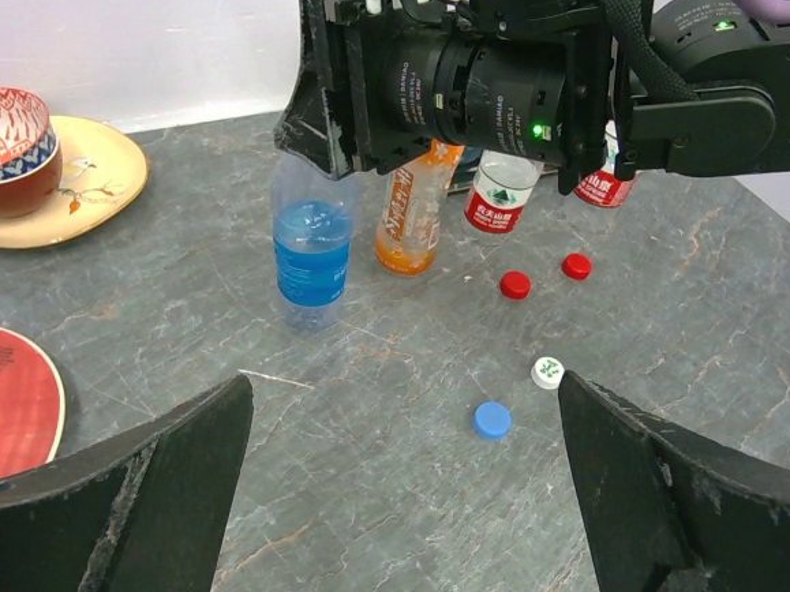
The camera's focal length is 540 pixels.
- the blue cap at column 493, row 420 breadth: 33 millimeters
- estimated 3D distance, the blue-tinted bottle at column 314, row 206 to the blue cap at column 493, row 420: 233 millimeters
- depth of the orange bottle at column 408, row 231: 505 millimeters
